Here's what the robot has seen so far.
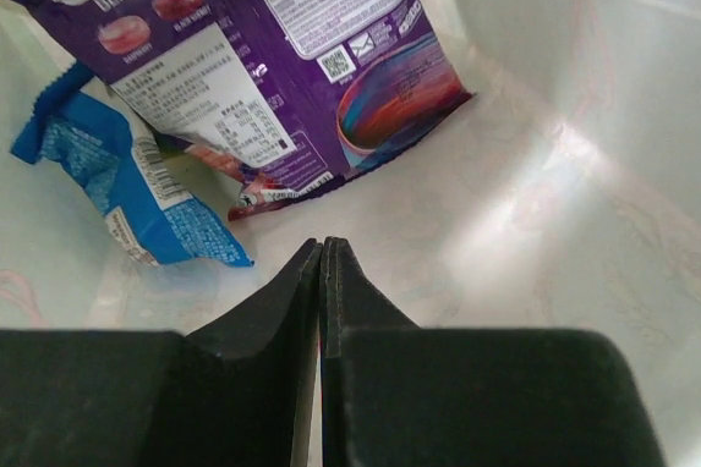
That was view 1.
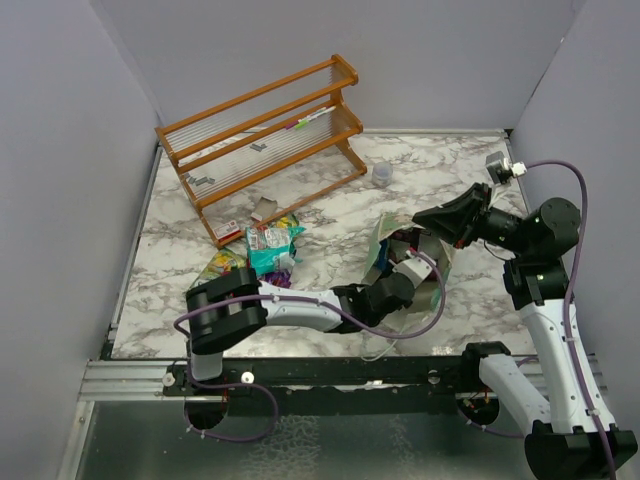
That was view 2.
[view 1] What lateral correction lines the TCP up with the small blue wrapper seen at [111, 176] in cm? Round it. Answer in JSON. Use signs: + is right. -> {"right_cm": -10}
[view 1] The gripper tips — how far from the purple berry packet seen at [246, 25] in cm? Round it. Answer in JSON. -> {"answer_cm": 10}
